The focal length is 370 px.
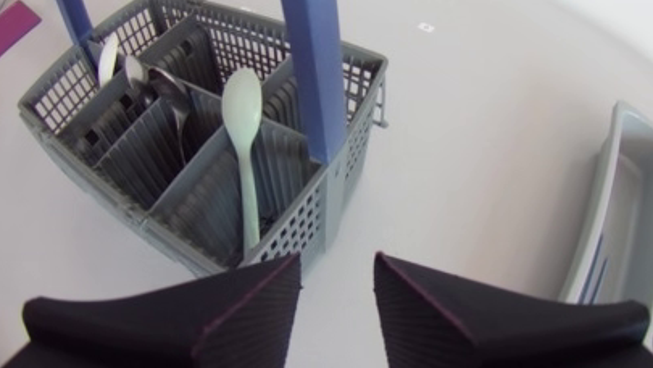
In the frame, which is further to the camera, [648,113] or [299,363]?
[648,113]

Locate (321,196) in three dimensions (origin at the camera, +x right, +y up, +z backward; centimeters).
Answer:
(-0.2, -0.6, -18.1)

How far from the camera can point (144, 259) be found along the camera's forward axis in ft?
0.855

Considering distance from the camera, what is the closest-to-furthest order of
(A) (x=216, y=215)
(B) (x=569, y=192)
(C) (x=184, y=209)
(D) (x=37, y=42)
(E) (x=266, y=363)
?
(E) (x=266, y=363), (C) (x=184, y=209), (A) (x=216, y=215), (B) (x=569, y=192), (D) (x=37, y=42)

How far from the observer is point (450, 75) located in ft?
1.208

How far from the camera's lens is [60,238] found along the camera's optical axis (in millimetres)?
265

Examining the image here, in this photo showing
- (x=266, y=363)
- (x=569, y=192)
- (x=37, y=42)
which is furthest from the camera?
(x=37, y=42)

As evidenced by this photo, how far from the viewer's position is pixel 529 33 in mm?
425

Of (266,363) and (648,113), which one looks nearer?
(266,363)

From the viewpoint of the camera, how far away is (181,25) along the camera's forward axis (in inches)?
9.56

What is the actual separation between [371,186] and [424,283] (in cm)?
22.2

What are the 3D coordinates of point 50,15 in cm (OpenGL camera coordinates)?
(-50.5, 29.4, -47.1)

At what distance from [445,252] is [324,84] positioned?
18.7cm

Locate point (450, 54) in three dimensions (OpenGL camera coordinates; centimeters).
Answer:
(14.3, 14.9, -38.8)

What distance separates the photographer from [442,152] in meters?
0.315

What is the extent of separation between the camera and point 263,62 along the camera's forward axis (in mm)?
254

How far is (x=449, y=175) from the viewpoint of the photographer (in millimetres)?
302

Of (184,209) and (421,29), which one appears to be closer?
(184,209)

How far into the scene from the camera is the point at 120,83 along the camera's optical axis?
0.215m

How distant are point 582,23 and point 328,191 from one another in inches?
22.65

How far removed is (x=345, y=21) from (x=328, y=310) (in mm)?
335

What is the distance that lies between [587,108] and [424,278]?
0.411 metres

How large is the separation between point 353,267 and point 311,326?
0.175 ft
